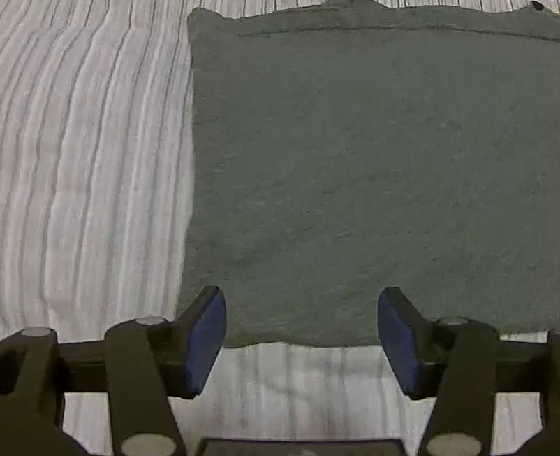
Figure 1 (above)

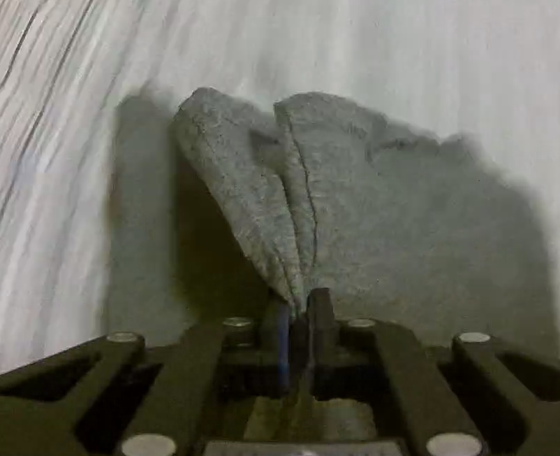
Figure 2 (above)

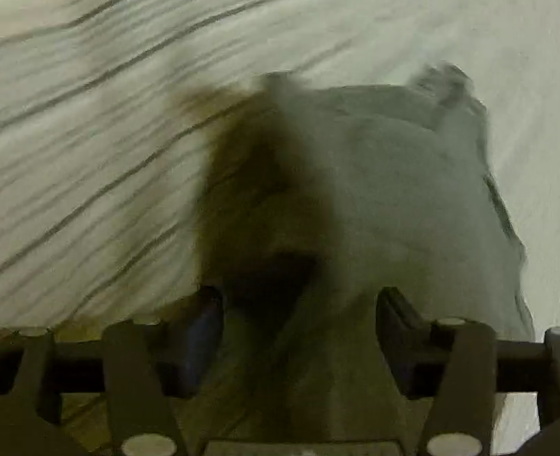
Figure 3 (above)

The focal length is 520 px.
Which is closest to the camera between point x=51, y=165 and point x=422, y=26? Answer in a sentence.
When point x=51, y=165 and point x=422, y=26 are compared by distance to the camera, the closer is point x=51, y=165.
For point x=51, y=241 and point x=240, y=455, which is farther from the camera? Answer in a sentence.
Between point x=240, y=455 and point x=51, y=241, the one that lies farther from the camera is point x=51, y=241.
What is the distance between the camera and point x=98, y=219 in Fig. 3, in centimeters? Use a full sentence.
The camera's distance to point x=98, y=219 in Fig. 3 comes out to 14.2 cm.
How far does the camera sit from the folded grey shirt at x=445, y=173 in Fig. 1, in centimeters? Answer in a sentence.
From the lens, the folded grey shirt at x=445, y=173 in Fig. 1 is about 37.6 cm away.
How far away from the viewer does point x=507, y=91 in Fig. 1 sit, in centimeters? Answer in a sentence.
Point x=507, y=91 in Fig. 1 has a depth from the camera of 39.7 cm.
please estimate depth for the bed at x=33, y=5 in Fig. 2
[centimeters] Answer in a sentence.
Along the camera's viewing axis, the bed at x=33, y=5 in Fig. 2 is 20.8 cm out.
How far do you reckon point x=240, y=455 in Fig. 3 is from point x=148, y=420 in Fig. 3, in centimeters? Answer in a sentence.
The straight-line distance between point x=240, y=455 in Fig. 3 and point x=148, y=420 in Fig. 3 is 1.6 cm.
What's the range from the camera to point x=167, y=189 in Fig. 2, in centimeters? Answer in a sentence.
The estimated depth of point x=167, y=189 in Fig. 2 from the camera is 21.2 cm.
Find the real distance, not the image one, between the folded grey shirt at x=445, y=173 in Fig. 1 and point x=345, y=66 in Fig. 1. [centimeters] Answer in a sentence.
In the real scene, the folded grey shirt at x=445, y=173 in Fig. 1 and point x=345, y=66 in Fig. 1 are separated by 11.8 cm, point to point.
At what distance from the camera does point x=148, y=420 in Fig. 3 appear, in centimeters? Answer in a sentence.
In camera coordinates, point x=148, y=420 in Fig. 3 has a depth of 7.1 cm.
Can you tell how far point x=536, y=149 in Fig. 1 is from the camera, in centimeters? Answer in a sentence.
Relative to the camera, point x=536, y=149 in Fig. 1 sits at a depth of 38.2 cm.
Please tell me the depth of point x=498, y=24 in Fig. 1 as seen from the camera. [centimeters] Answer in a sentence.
From where the picture was taken, point x=498, y=24 in Fig. 1 is about 41.5 cm away.
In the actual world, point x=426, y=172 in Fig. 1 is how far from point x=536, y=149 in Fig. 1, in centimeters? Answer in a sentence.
The actual distance between point x=426, y=172 in Fig. 1 and point x=536, y=149 in Fig. 1 is close to 9.9 cm.
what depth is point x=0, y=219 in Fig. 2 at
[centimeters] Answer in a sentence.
The camera sees point x=0, y=219 in Fig. 2 at a depth of 18.0 cm.
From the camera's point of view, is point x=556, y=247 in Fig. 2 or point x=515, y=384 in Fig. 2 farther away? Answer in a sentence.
Between point x=515, y=384 in Fig. 2 and point x=556, y=247 in Fig. 2, the object deeper in the scene is point x=556, y=247 in Fig. 2.
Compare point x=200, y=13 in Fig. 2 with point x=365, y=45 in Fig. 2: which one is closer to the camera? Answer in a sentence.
Of the two, point x=200, y=13 in Fig. 2 and point x=365, y=45 in Fig. 2, the one nearest the camera is point x=200, y=13 in Fig. 2.
